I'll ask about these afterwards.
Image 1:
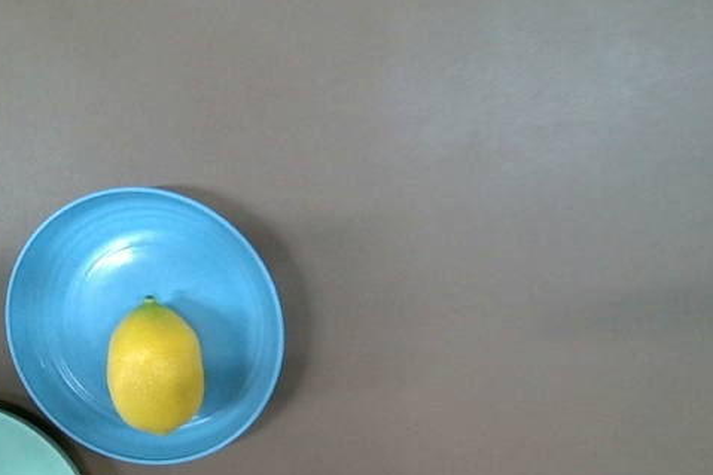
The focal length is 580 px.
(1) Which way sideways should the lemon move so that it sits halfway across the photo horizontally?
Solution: Right.
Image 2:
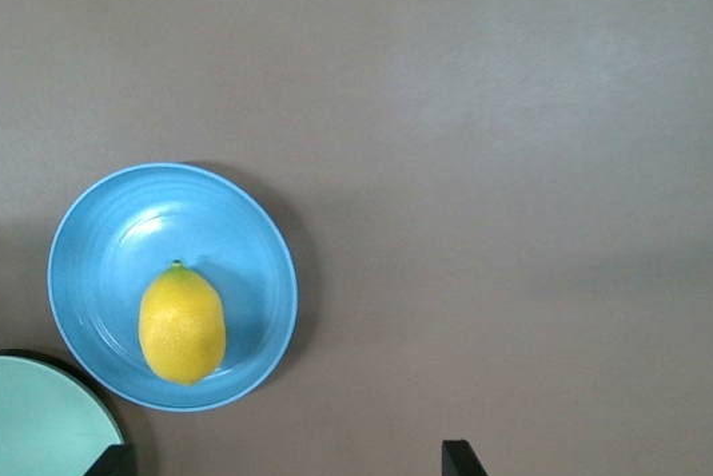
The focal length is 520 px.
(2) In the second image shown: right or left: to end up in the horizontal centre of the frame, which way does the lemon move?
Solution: Right.
